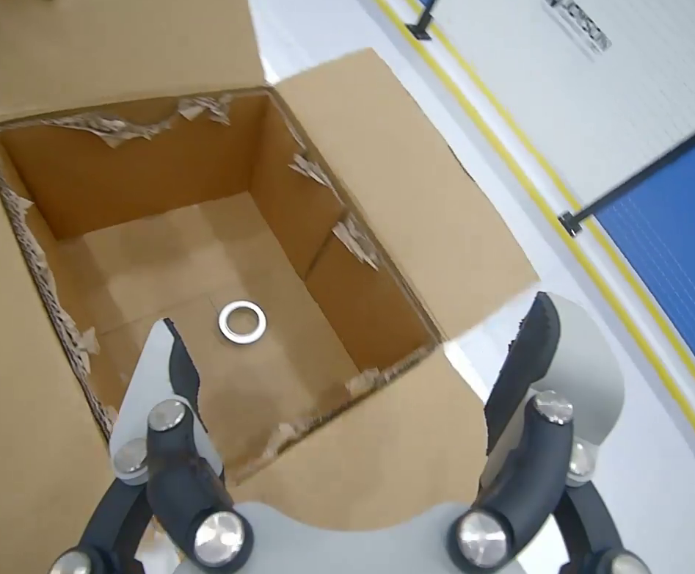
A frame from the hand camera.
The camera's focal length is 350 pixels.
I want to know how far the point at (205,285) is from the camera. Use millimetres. 407 millimetres
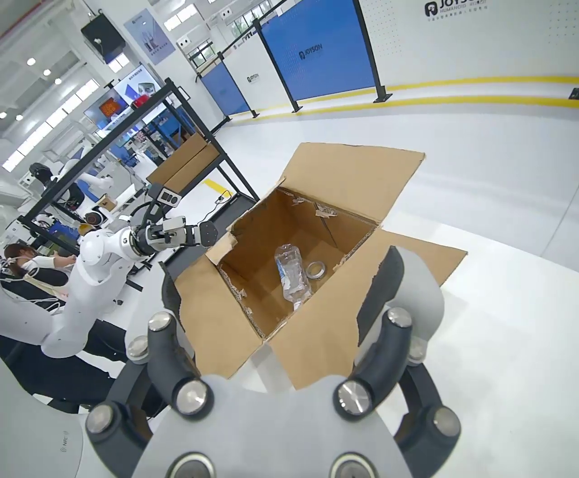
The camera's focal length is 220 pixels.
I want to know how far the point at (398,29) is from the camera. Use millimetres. 1710 millimetres
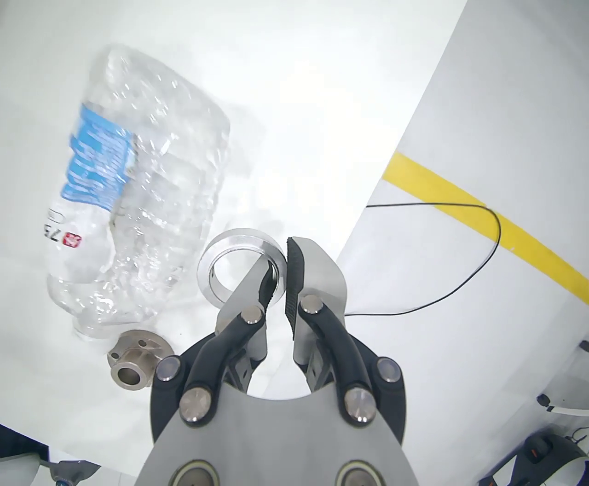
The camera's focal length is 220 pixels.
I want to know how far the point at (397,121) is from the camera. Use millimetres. 150 millimetres
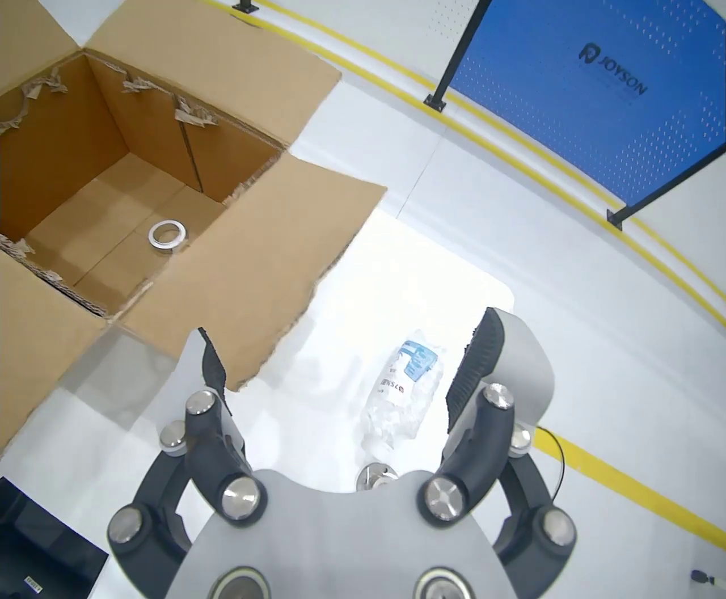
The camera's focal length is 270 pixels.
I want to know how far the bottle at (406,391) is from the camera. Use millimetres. 338 millimetres
